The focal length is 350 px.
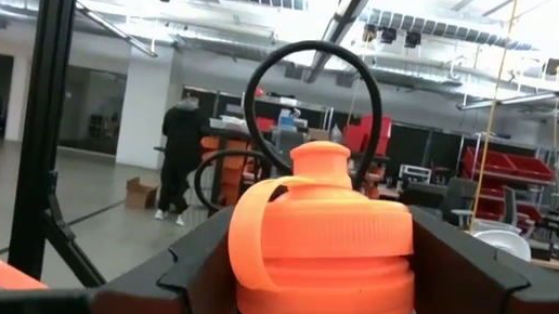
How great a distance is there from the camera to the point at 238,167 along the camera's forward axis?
259.2 centimetres

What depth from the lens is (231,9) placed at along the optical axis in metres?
4.46

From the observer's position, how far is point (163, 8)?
4.56 meters

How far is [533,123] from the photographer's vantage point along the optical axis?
508.9 centimetres

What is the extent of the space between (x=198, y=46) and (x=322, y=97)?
2.01 meters

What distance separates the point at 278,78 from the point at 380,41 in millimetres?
1490

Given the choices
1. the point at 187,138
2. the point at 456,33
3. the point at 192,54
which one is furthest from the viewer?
the point at 192,54

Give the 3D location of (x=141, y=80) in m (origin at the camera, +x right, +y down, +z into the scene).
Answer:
(-2.127, -1.175, 5.398)

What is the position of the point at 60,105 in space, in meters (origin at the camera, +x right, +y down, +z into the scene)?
(-0.328, -0.077, 0.523)

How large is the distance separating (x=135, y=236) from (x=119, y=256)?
515 millimetres

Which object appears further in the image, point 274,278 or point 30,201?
point 30,201

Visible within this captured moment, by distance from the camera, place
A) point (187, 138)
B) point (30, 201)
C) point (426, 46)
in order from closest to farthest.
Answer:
point (30, 201)
point (187, 138)
point (426, 46)

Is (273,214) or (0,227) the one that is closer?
(273,214)

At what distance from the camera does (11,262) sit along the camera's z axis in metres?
0.52

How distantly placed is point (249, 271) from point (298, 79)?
5158 millimetres

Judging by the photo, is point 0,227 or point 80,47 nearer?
point 0,227

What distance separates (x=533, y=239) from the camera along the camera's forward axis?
225.7cm

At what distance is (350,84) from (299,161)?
16.904ft

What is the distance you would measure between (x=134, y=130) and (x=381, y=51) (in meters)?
3.79

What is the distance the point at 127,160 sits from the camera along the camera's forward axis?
209.72 inches

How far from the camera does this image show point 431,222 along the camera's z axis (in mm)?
90

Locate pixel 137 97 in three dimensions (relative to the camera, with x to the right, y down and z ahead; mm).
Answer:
(-2188, -906, 5384)

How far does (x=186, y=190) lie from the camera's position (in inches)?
108.33
